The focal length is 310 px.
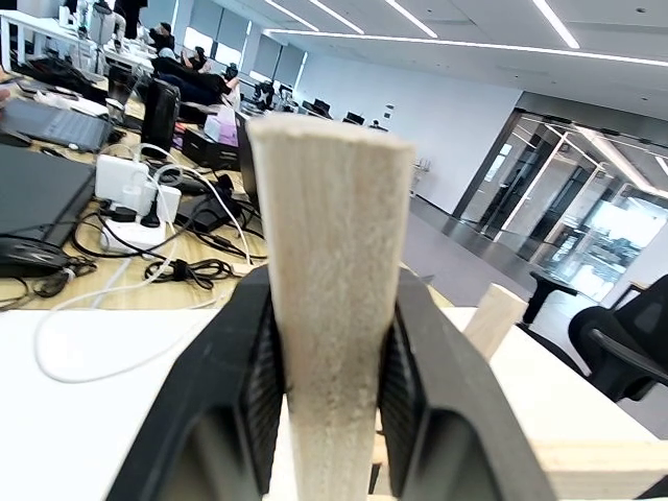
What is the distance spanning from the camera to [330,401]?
0.075 metres

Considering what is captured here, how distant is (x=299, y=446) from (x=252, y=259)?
602 millimetres

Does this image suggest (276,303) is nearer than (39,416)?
Yes

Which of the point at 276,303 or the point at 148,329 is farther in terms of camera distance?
the point at 148,329

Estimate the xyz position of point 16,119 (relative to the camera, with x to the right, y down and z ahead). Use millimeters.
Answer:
(-823, -360, 807)

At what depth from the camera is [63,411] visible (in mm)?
291

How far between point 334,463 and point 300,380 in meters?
0.033

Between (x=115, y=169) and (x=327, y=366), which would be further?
(x=115, y=169)

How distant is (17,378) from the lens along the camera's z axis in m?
0.299

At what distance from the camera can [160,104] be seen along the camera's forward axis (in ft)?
2.972

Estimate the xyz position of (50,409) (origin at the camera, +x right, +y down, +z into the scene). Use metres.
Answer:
(-0.258, 0.140, 0.289)

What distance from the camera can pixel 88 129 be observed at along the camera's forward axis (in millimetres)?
932

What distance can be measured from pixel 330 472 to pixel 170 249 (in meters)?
0.569

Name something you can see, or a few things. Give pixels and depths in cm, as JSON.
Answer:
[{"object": "leg", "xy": [328, 210], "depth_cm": 5.6}]

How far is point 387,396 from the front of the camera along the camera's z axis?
69 mm

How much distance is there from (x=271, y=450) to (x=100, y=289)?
481 mm

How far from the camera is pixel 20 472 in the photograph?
0.240 m

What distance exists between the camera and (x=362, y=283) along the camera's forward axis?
0.061 m
